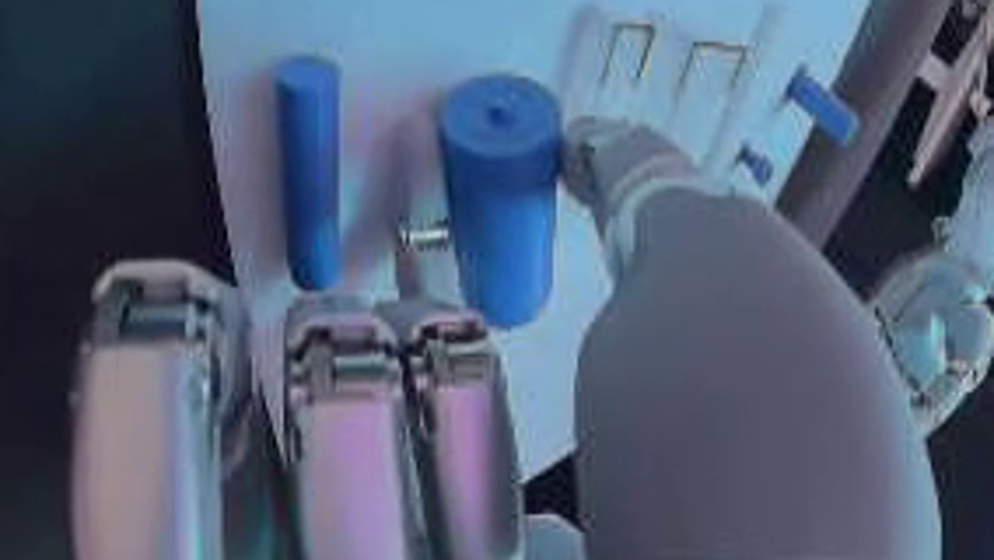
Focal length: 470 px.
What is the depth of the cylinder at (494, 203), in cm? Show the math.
Real size ~ 3.1 cm
Edge pixels: (446, 203), (554, 203)
Size in the image = 554 - 446 = 108 px
Depth = focal length * real size / size in the image = 470 * 3.1 / 108 = 13.5 cm
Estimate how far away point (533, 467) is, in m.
0.375
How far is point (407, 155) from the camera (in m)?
0.136
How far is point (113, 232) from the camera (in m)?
0.091
